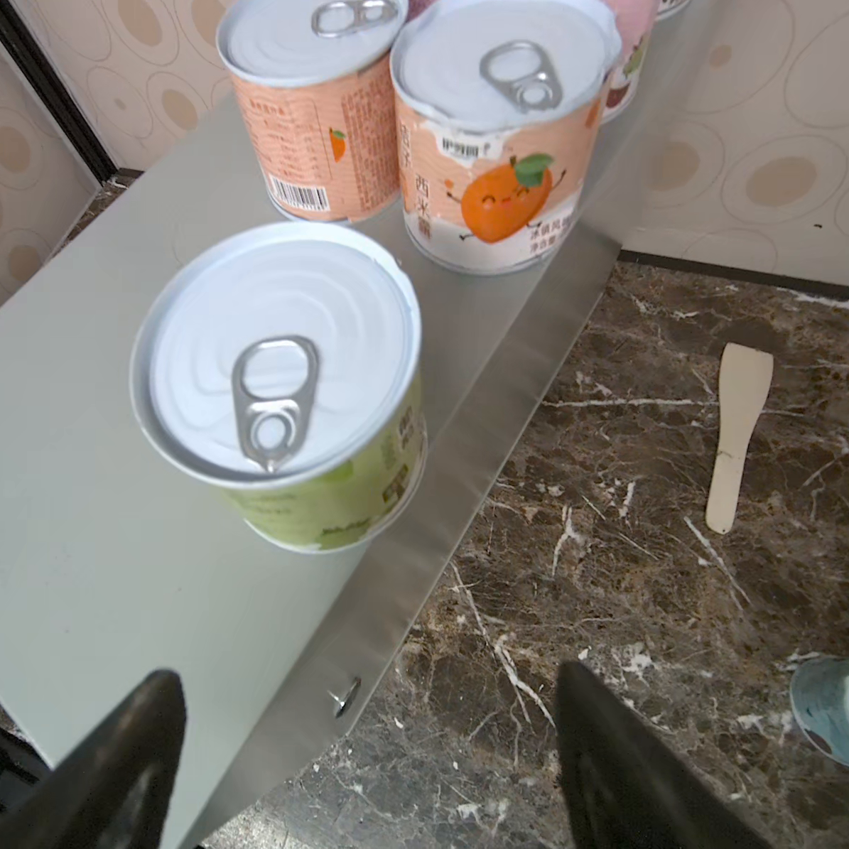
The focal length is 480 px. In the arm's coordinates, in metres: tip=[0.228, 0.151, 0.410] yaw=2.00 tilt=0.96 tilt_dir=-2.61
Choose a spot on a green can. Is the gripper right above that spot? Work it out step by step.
Green can: pixel (276, 359)
Spot straight below the gripper: (427, 687)
Offset right in the picture ≈ -0.020 m
Offset up in the picture ≈ 0.070 m
Picture right, in the arm's axes = (cos(yaw), sin(yaw)) = (cos(2.00), sin(2.00)) = (-0.416, 0.909)
Picture up, in the arm's axes = (-sin(yaw), cos(yaw)) = (-0.909, -0.416)
Move = offset right × picture right + offset up × picture up = -0.020 × (-0.416, 0.909) + 0.070 × (-0.909, -0.416) = (-0.055, -0.047) m
Goal = tip + move = (0.228, 0.151) + (-0.055, -0.047) = (0.173, 0.104) m
Length of the move = √((-0.055)² + (-0.047)²) = 0.072 m
Lined up (within 0.02 m)? 0.072 ≥ 0.02, so no
